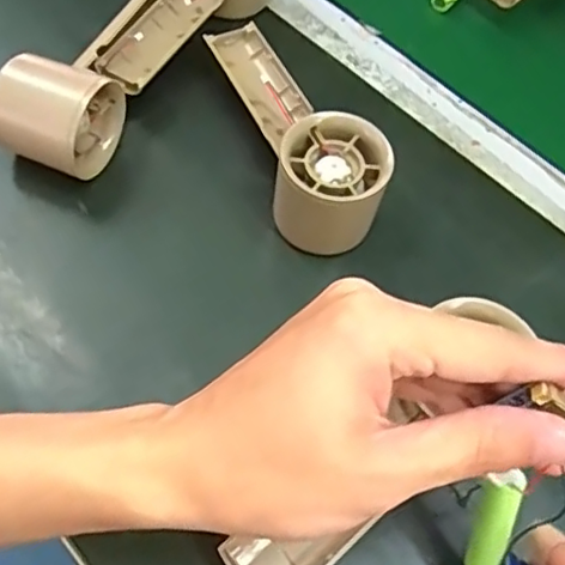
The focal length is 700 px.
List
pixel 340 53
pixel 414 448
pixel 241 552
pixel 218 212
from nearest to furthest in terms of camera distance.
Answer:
pixel 414 448 → pixel 241 552 → pixel 218 212 → pixel 340 53

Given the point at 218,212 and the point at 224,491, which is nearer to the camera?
the point at 224,491

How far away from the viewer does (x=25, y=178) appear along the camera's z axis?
1.289ft

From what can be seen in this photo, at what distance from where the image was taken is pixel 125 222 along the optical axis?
0.394 m

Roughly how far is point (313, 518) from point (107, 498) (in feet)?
0.207

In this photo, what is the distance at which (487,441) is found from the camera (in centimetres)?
21.1

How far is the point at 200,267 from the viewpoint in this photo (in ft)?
1.247

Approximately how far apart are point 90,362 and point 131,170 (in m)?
0.122

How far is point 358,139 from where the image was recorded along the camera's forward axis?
367 millimetres

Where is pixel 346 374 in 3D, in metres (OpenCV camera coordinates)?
(0.018, 0.026, 0.204)

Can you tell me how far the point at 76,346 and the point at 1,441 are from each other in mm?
113

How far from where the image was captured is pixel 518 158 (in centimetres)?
43.4

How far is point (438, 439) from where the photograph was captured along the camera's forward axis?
211 millimetres

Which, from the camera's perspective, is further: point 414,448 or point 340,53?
point 340,53

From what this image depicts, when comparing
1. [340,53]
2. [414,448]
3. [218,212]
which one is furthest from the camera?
[340,53]

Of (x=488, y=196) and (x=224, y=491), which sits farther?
(x=488, y=196)

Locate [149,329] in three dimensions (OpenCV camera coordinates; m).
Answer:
(-0.069, 0.024, 0.361)

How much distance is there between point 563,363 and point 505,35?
422 millimetres

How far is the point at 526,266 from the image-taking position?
40.0cm

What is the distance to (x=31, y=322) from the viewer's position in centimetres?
35.2

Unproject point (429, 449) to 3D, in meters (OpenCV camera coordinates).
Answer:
(0.042, 0.048, 0.210)

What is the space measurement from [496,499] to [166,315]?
17.9 cm

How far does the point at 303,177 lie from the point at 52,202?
14.3 cm
